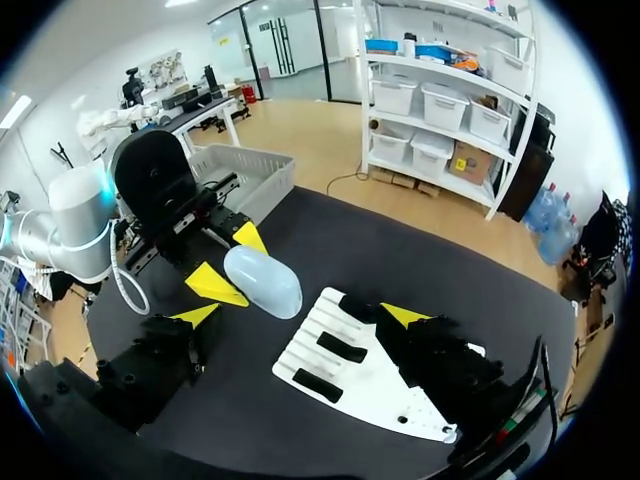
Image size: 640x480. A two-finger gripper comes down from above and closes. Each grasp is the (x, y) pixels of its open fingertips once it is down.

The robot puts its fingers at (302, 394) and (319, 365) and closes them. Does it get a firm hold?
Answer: Yes

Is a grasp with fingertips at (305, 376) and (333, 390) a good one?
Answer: No

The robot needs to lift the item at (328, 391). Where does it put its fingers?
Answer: [[310, 397], [326, 371]]

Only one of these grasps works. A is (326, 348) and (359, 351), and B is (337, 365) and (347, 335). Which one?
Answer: B

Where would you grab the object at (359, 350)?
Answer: [[333, 362], [348, 336]]

